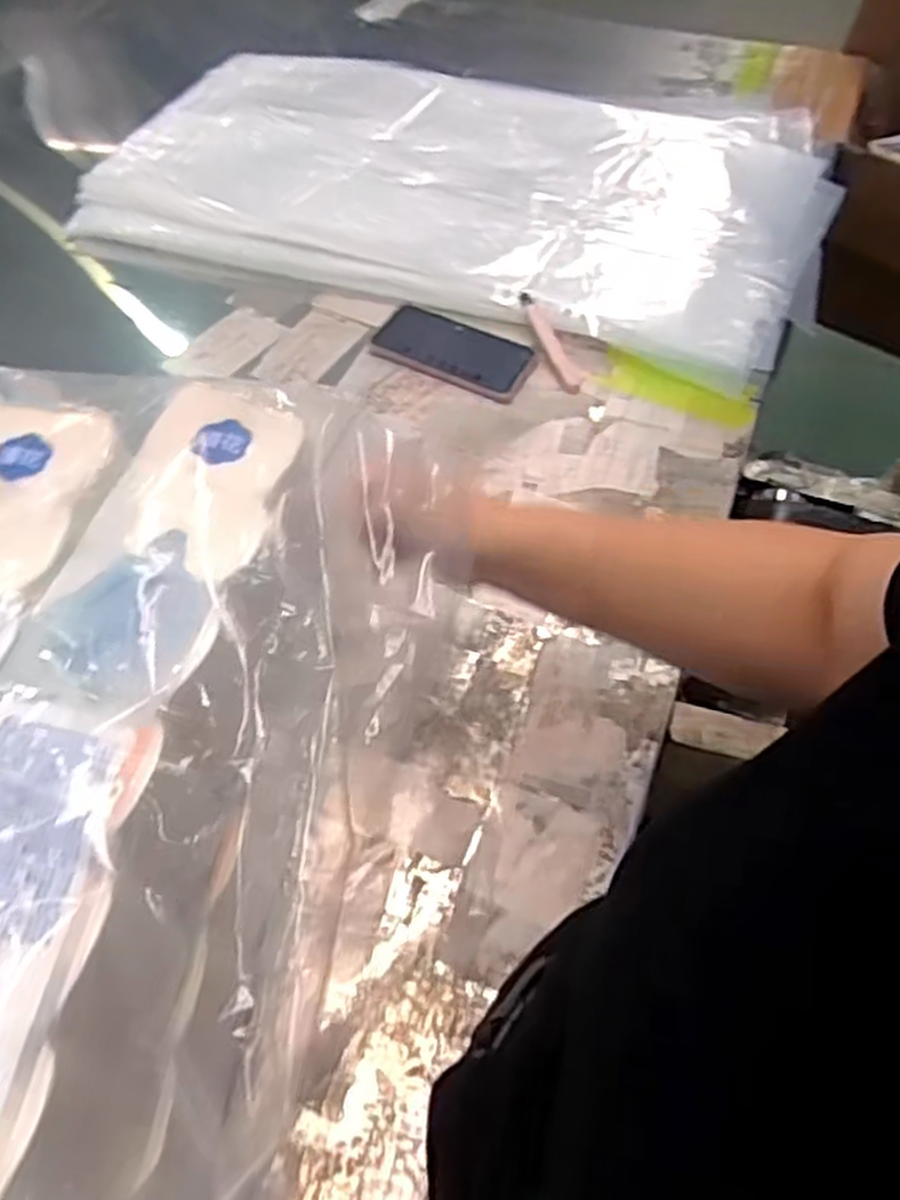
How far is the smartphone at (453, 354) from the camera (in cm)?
88.9
